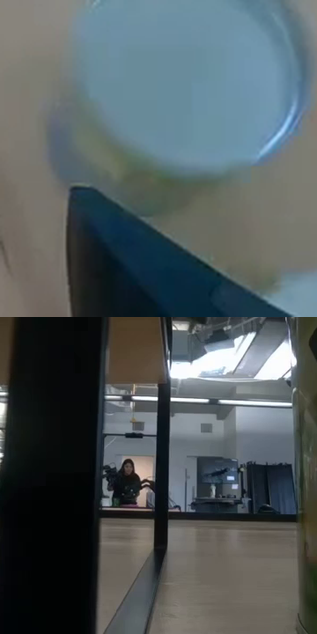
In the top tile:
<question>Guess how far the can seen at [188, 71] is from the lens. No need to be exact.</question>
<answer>The camera is separated from the can seen at [188, 71] by 21 cm.</answer>
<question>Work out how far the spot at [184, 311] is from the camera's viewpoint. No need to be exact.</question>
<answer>The camera is separated from the spot at [184, 311] by 7 cm.</answer>
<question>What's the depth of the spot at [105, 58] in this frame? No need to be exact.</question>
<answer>In this image, the depth of the spot at [105, 58] is roughly 20 cm.</answer>
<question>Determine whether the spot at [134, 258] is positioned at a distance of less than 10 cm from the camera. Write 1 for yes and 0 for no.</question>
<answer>1</answer>
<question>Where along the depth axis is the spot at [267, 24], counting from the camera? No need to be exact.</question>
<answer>In this image, the depth of the spot at [267, 24] is roughly 22 cm.</answer>
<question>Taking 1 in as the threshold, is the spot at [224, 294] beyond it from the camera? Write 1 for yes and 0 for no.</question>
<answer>1</answer>
